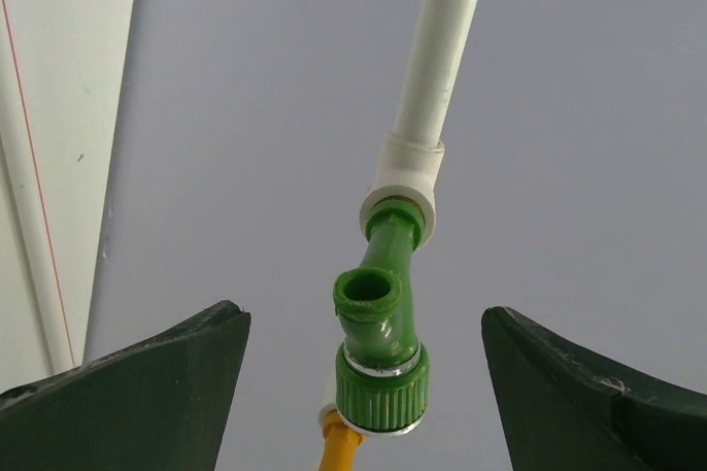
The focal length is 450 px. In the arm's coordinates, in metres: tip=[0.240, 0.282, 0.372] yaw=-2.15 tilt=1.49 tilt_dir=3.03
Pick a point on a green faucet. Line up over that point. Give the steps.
Green faucet: pixel (381, 345)
Going straight down, the gripper lands at: (364, 299)
Offset right in the image: about -0.011 m (measured in the arm's xy plane; from this camera angle, the point appears right of the landing spot)
Offset up in the image: about 0.010 m (measured in the arm's xy plane; from this camera angle, the point appears below the landing spot)
Image right, in the arm's axes = (cos(yaw), sin(yaw)) = (cos(-2.15), sin(-2.15)) = (-0.547, -0.837)
Image up, in the arm's axes = (-sin(yaw), cos(yaw)) = (0.837, -0.547)
Move = offset right * image right + offset up * image up = -0.011 * (-0.547, -0.837) + 0.010 * (0.837, -0.547) = (0.014, 0.004) m
Target = tip + move = (0.240, 0.282) + (0.014, 0.004) = (0.254, 0.286) m
Length of the move = sqrt(0.014^2 + 0.004^2) = 0.015 m
Lined up to begin with (within 0.02 m)? 0.015 < 0.02, so yes
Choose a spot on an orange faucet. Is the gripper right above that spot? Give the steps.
Orange faucet: pixel (336, 469)
Going straight down, the gripper lands at: (364, 299)
Offset right in the image: about -0.144 m
Offset up in the image: about -0.054 m
Image right, in the arm's axes = (cos(yaw), sin(yaw)) = (cos(-2.15), sin(-2.15)) = (-0.547, -0.837)
Image up, in the arm's axes = (-sin(yaw), cos(yaw)) = (0.837, -0.547)
Move = offset right * image right + offset up * image up = -0.144 * (-0.547, -0.837) + (-0.054) * (0.837, -0.547) = (0.034, 0.150) m
Target = tip + move = (0.240, 0.282) + (0.034, 0.150) = (0.274, 0.432) m
Length of the move = sqrt(0.034^2 + 0.150^2) = 0.154 m
Lined up (within 0.02 m)? 0.154 >= 0.02, so no
